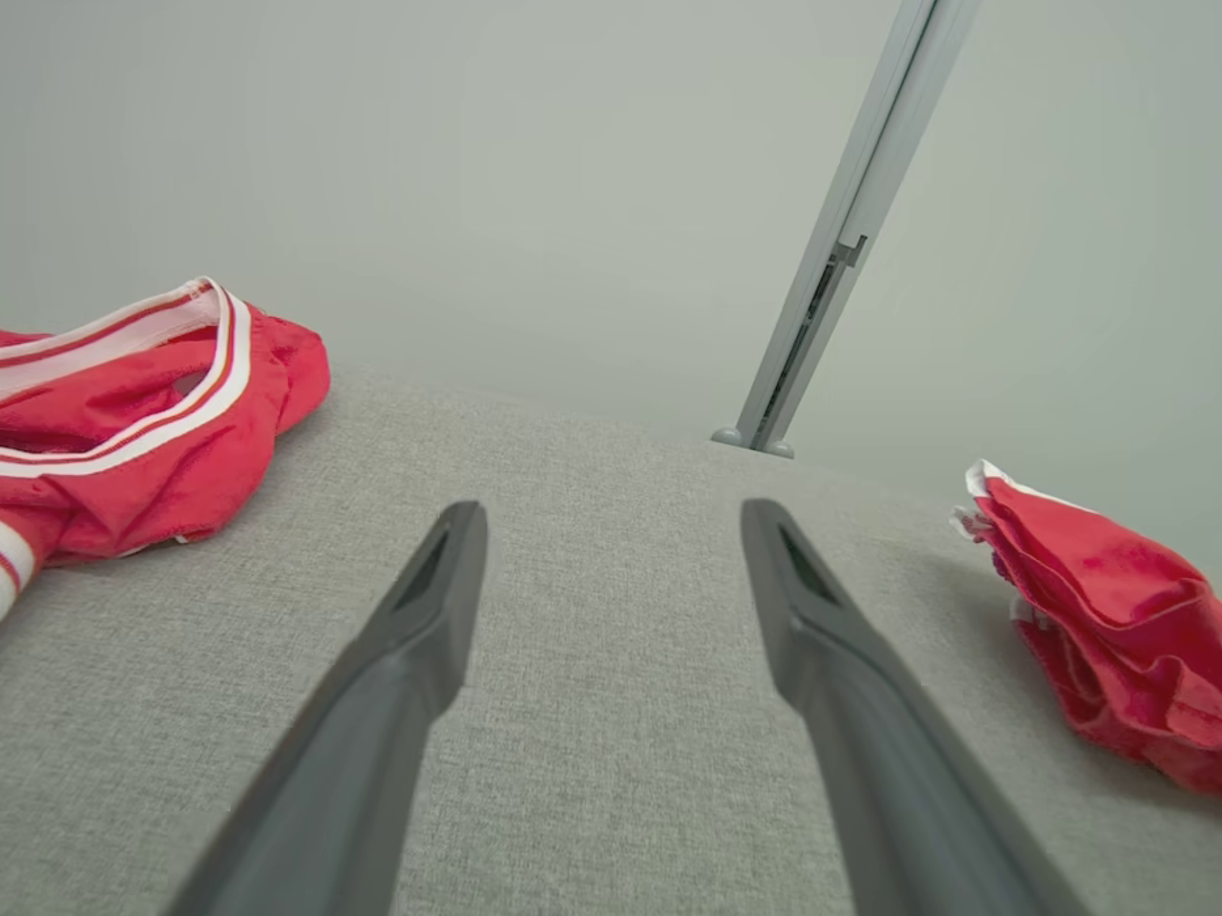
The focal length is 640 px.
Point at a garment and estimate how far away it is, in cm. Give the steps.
Position in the image: (1183, 691)
Endpoints: (1129, 756), (1212, 590)
Span in pixels = √((1212 − 1129)² + (756 − 590)²) = 186 px
Actual span ≈ 7.8 cm
Depth = focal length × actual span ÷ span in pixels = 640 × 7.8 ÷ 186 = 26.8 cm
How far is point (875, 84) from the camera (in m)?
0.64
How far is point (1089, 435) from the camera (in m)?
0.84
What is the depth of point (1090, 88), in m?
0.64
